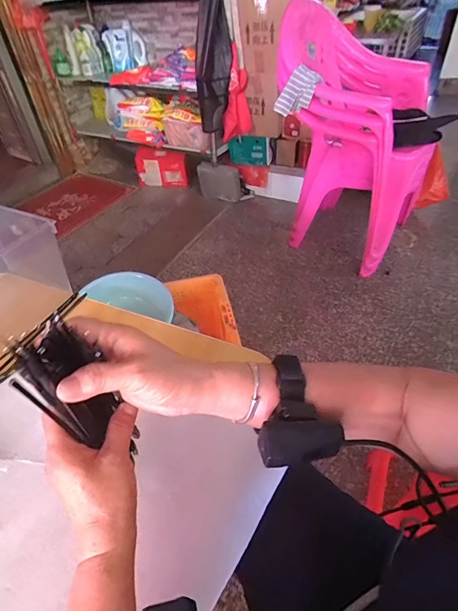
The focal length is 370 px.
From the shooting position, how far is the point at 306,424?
0.316 meters

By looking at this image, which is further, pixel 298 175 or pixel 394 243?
pixel 298 175

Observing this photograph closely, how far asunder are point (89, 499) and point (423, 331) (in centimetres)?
150.1

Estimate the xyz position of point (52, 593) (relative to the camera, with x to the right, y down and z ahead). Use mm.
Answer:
(-157, 257, 329)

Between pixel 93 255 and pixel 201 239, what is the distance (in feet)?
1.926

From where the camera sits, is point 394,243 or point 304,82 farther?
point 394,243

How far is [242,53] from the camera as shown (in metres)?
1.815

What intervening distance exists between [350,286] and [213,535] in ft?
4.906

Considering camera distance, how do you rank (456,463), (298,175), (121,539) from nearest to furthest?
1. (121,539)
2. (456,463)
3. (298,175)

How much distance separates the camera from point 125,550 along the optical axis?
0.897ft

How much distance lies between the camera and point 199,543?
36.4cm

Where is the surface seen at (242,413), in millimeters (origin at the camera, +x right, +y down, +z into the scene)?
(12, 97, 332)

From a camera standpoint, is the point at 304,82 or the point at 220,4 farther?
the point at 220,4

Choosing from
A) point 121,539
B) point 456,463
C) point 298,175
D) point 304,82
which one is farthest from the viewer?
point 298,175

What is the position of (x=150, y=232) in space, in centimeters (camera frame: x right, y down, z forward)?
(-47.6, -44.0, 219.6)

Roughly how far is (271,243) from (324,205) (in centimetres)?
35.1

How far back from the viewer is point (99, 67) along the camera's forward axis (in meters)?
2.397

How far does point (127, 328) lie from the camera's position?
1.005 feet

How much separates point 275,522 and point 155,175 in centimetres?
237.8

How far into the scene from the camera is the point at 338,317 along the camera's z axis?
1.558m

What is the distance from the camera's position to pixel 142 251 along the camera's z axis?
7.175 ft

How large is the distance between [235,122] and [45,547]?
2.160 metres

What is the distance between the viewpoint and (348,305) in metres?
1.624
